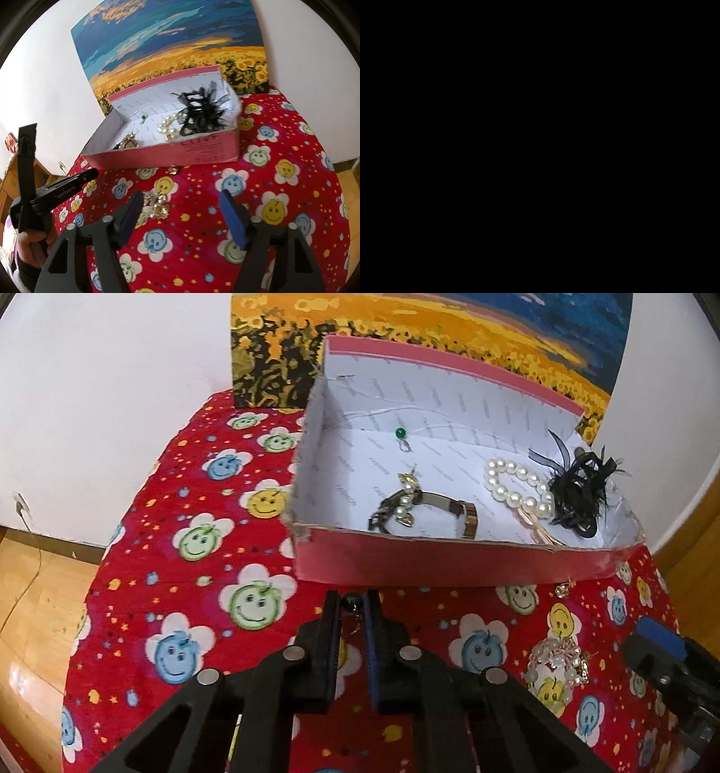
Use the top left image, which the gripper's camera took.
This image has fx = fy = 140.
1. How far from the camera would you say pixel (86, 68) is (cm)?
Approximately 29.4cm
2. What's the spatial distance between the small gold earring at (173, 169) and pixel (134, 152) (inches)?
Approximately 2.4in
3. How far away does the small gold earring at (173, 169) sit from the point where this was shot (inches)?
Approximately 7.7in
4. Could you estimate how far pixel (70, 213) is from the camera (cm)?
Approximately 19.8cm
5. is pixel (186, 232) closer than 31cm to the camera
Yes
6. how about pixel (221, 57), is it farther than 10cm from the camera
Yes
